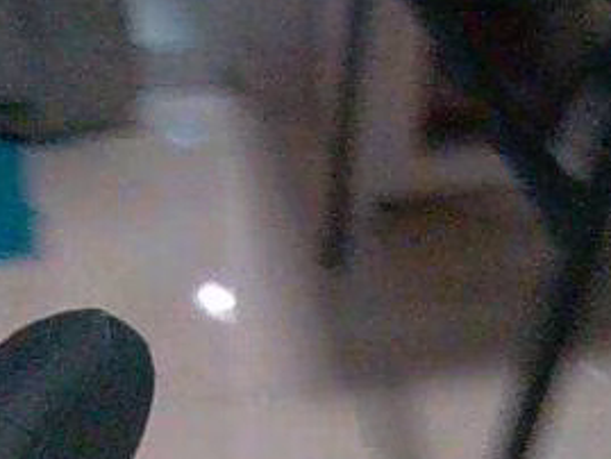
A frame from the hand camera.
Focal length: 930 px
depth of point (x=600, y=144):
0.547 metres
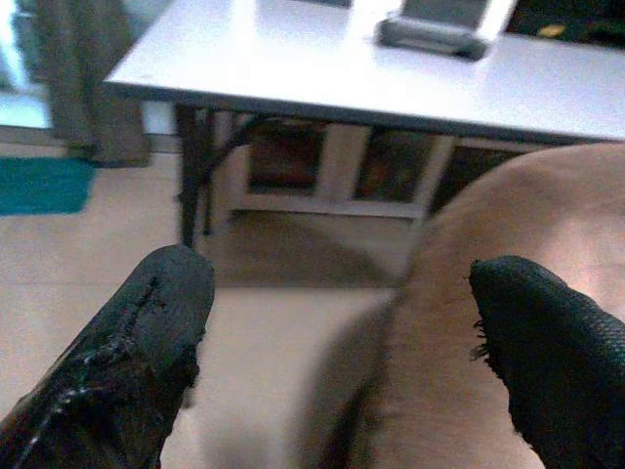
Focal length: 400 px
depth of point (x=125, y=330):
0.064 metres
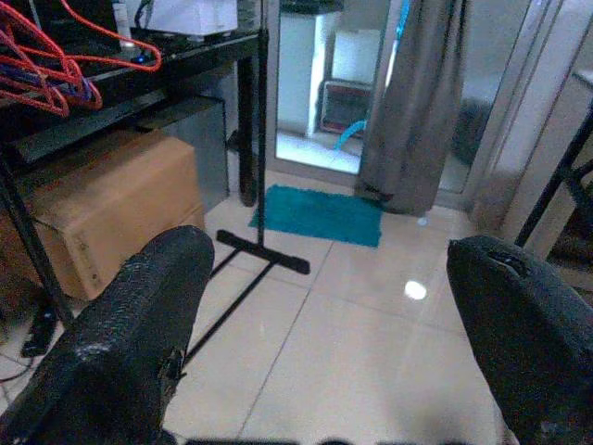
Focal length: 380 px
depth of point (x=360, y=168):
1.636 metres
